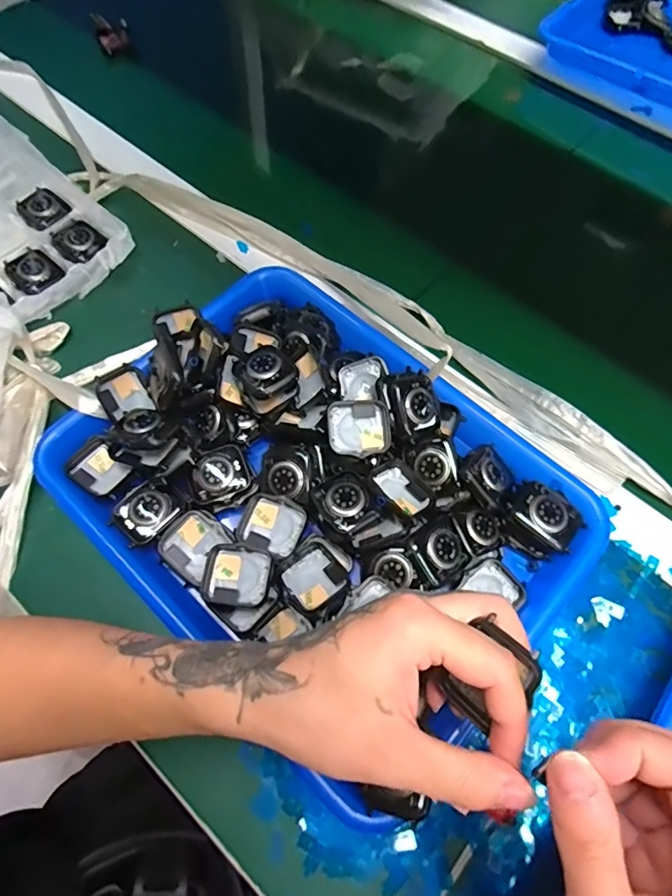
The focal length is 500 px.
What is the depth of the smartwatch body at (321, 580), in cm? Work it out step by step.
Edge pixels: (318, 536), (318, 615)
Actual size ≈ 5.1 cm
Size in pixels = 615 − 536 = 79 px
Depth = focal length × actual size / size in pixels = 500 × 5.1 / 79 = 32.3 cm
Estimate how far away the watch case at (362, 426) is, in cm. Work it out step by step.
Edge pixels: (327, 429), (390, 429)
Actual size ≈ 4.3 cm
Size in pixels = 390 − 327 = 63 px
Depth = focal length × actual size / size in pixels = 500 × 4.3 / 63 = 34.1 cm
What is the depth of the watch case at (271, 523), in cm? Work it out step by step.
Edge pixels: (244, 511), (300, 537)
Actual size ≈ 4.2 cm
Size in pixels = √((300 − 244)² + (537 − 511)²) = 62 px
Depth = focal length × actual size / size in pixels = 500 × 4.2 / 62 = 33.9 cm
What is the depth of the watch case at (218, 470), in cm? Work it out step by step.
Edge pixels: (192, 485), (248, 466)
Actual size ≈ 4.0 cm
Size in pixels = √((248 − 192)² + (485 − 466)²) = 59 px
Depth = focal length × actual size / size in pixels = 500 × 4.0 / 59 = 33.9 cm
